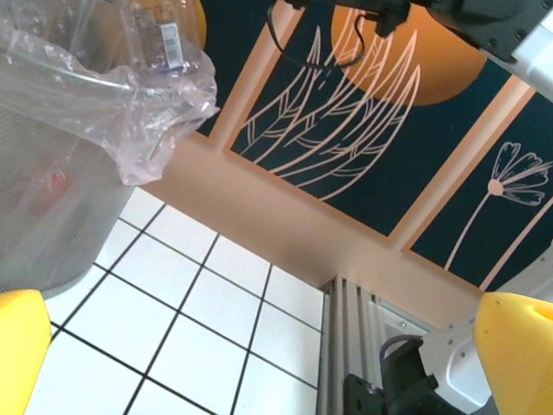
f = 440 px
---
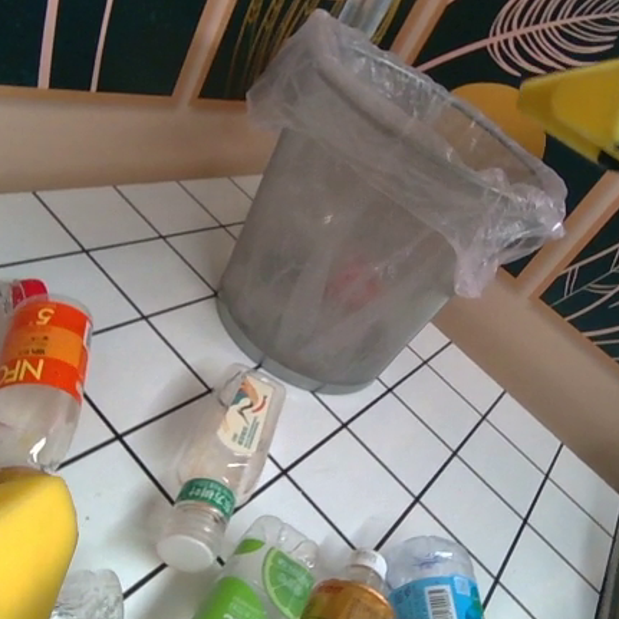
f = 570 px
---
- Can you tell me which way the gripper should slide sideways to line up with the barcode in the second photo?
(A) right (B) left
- A
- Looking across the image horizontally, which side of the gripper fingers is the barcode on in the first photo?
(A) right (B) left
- B
